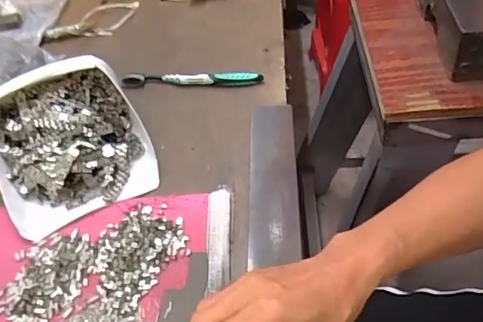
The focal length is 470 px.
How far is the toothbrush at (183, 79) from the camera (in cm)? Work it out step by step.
Edges: (121, 80), (263, 79)
True size parallel to the image plane ≈ 18.4 cm
Size in the image = sqrt((263 - 121)^2 + (80 - 79)^2) = 142 px
Distance from the camera = focal length * true size / size in the image = 470 * 18.4 / 142 = 60.9 cm
